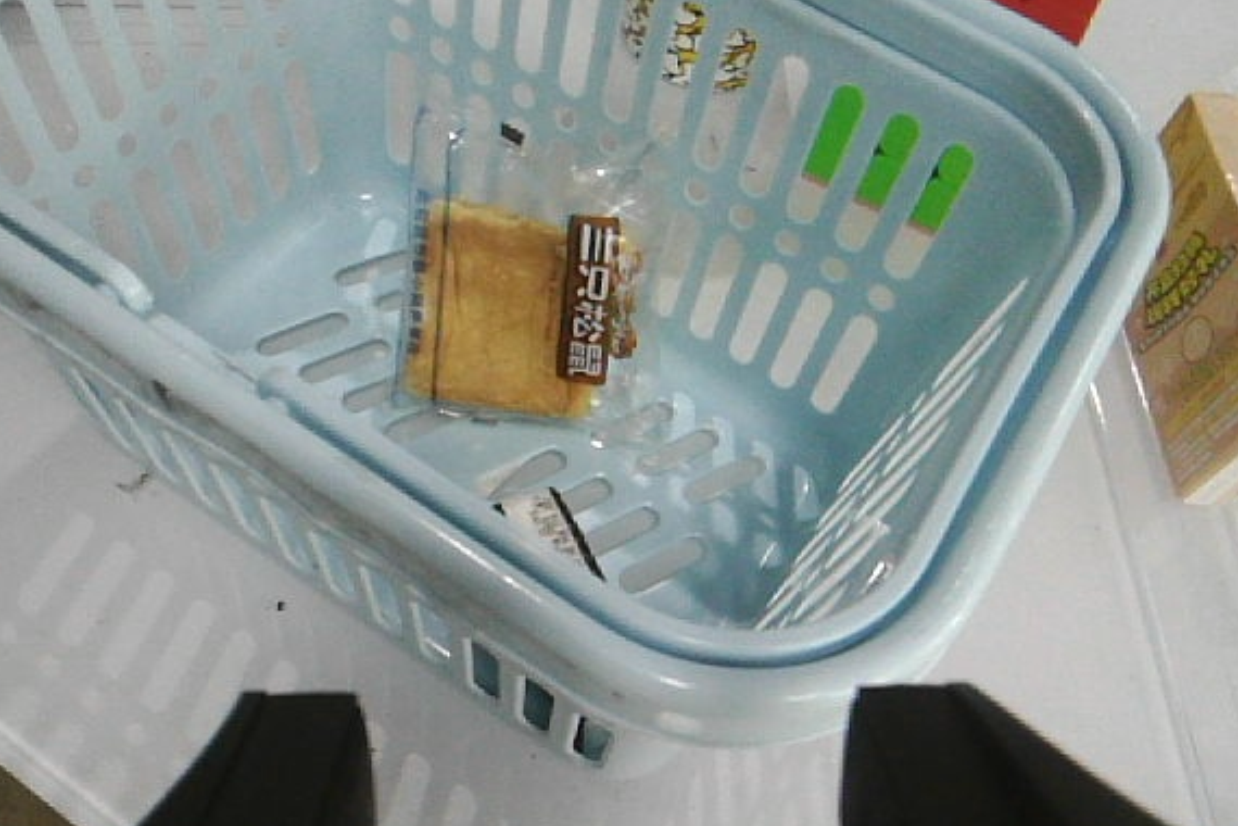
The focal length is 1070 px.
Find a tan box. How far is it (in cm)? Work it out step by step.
Position in the image: (1206, 324)
Edge pixels: (1206, 94), (1206, 503)
Apparent size = 503 − 94 = 409 px
Real size ≈ 17.2 cm
Distance from the camera = focal length × real size / apparent size = 1070 × 17.2 / 409 = 45.0 cm
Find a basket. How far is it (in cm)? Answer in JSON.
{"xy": [917, 205], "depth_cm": 34.0}
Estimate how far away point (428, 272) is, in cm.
38.3
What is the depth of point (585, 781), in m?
0.37
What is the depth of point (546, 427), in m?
0.43
